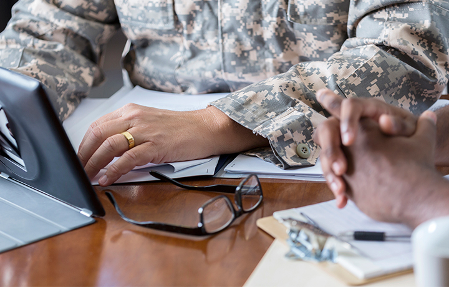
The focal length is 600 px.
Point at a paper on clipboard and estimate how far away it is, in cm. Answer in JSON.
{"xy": [370, 250], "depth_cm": 59.3}
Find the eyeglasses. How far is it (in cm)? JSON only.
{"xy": [211, 208], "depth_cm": 70.8}
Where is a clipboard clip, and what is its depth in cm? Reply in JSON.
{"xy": [308, 242], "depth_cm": 61.5}
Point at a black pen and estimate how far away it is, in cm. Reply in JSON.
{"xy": [373, 236], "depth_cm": 60.5}
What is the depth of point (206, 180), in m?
0.812
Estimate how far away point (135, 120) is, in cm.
87.3
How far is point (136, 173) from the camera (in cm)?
85.0
